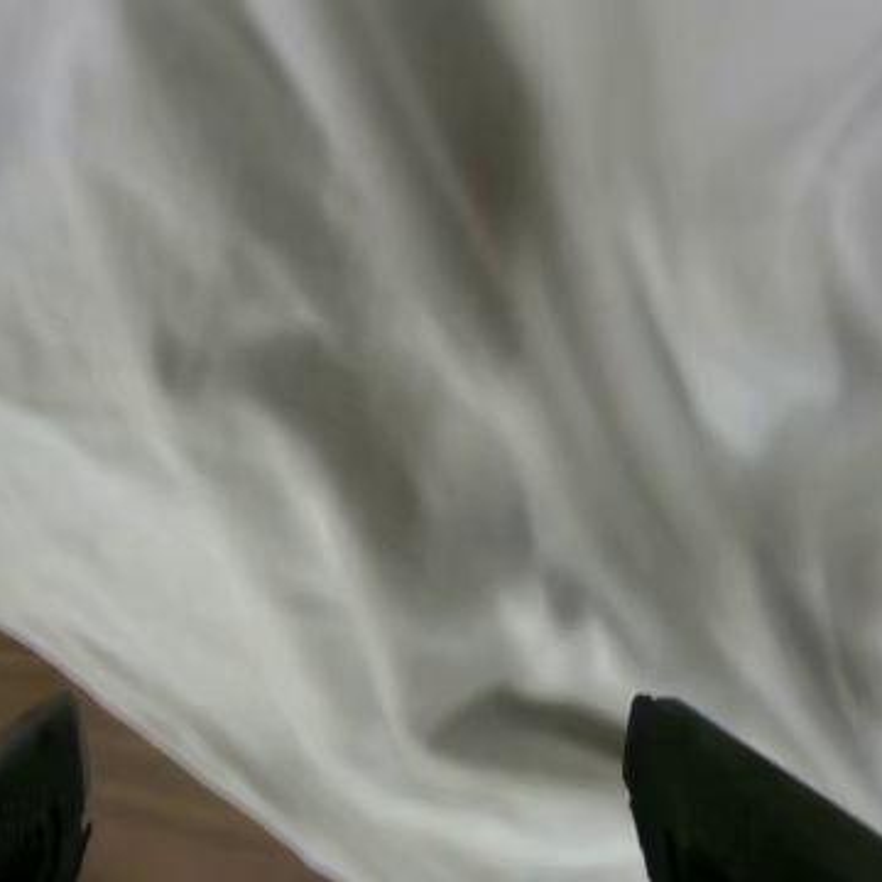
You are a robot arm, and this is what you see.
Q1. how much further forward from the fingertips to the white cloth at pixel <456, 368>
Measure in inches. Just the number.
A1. 1.2

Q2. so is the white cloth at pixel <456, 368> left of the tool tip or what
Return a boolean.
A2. False

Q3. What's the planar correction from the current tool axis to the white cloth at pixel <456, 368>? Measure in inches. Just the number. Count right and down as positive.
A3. 0.4, -1.4

